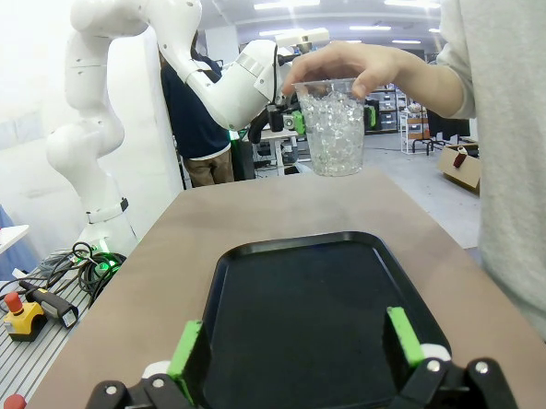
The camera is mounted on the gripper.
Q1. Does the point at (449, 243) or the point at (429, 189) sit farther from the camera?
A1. the point at (429, 189)

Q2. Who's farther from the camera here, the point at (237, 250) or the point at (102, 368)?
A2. the point at (237, 250)

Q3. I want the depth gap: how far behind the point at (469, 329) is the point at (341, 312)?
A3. roughly 0.072m

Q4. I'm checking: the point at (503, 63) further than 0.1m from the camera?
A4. yes

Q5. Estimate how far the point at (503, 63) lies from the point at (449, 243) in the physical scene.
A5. roughly 0.274m

